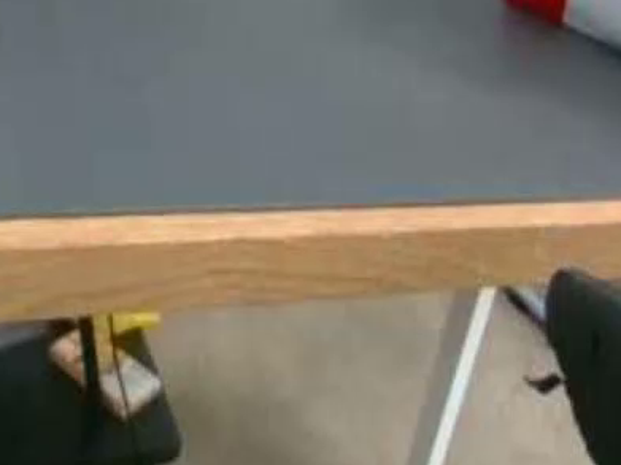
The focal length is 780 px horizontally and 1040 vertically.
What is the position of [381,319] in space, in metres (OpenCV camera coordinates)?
(0.162, 0.157, 1.885)

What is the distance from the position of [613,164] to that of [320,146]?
155 mm

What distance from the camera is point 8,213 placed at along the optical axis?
0.875ft

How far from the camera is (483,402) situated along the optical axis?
172.0 cm

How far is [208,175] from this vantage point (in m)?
0.316

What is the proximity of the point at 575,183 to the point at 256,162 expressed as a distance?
0.505ft

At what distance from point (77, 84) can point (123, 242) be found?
0.106m

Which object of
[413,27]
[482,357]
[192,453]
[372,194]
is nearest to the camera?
[372,194]

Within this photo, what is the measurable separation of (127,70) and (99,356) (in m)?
1.013

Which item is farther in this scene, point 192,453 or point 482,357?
point 482,357

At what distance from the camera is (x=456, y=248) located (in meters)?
0.342

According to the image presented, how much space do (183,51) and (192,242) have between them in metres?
0.150

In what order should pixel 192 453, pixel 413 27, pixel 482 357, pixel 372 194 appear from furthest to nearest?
pixel 482 357, pixel 192 453, pixel 413 27, pixel 372 194

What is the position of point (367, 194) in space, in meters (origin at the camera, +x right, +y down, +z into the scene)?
(0.023, -0.012, 0.334)

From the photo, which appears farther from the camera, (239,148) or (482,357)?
(482,357)

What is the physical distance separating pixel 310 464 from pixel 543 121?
1.072 meters

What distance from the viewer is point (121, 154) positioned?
1.031 ft

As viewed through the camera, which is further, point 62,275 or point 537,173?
point 537,173

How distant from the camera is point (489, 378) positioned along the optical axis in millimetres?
1796

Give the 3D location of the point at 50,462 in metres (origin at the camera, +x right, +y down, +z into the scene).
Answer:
(-0.421, 0.280, 1.200)

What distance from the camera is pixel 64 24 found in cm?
41.5

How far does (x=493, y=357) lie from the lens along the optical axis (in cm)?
187.7

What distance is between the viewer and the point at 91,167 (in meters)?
0.301
